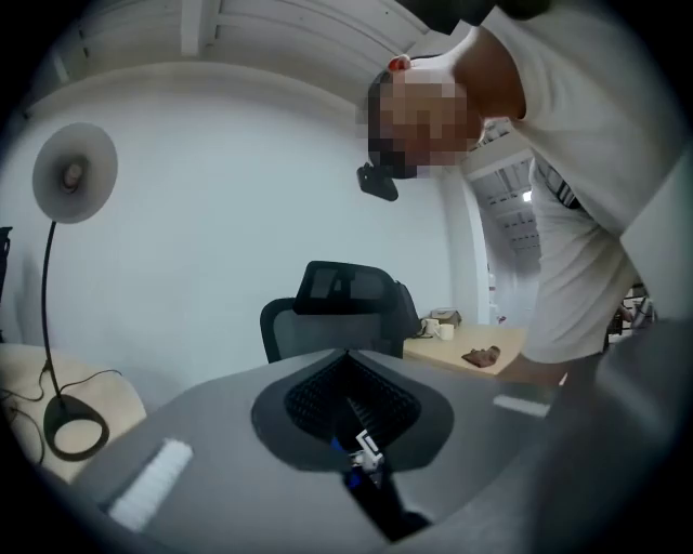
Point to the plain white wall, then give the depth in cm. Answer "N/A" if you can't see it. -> (217, 216), 64.0 cm
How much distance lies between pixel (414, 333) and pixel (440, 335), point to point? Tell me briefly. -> Looks like 16.2 cm.
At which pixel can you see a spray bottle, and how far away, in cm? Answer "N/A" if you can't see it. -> N/A
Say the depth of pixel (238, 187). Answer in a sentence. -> I'd say 70.3 cm.
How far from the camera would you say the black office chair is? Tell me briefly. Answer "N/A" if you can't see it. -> Looks like 54.3 cm.
